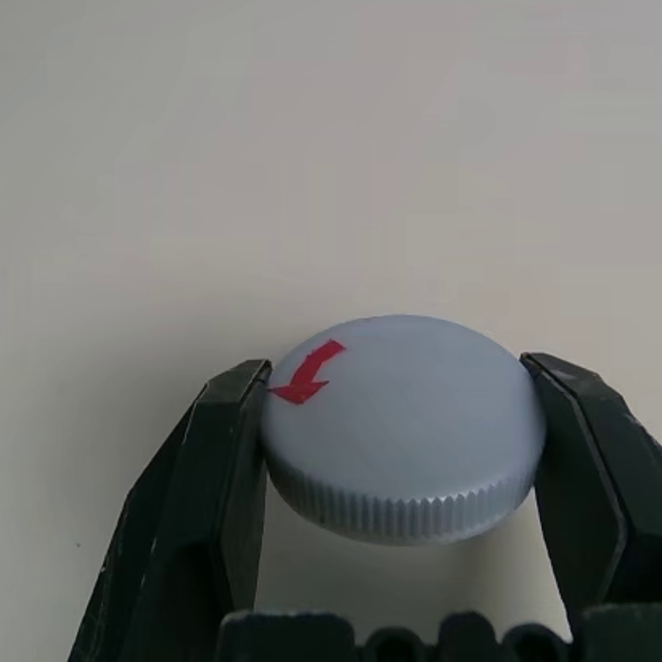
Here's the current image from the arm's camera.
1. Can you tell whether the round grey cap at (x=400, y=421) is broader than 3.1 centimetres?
Yes
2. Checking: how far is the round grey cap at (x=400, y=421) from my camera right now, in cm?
It's 10.3 centimetres away.
